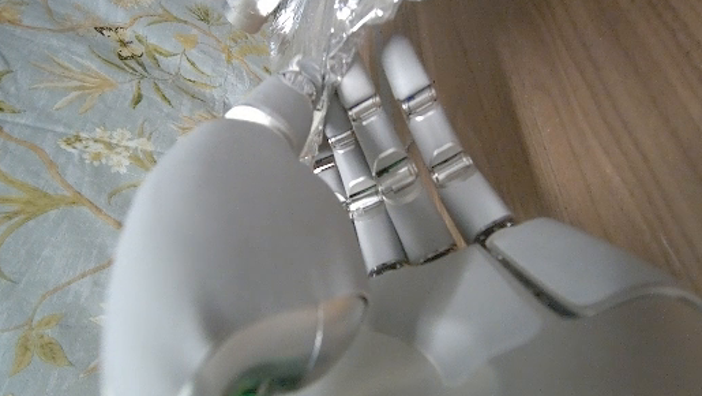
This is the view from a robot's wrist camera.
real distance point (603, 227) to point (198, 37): 0.707m
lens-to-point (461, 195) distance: 0.099m
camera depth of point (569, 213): 0.193m
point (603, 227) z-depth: 0.176m
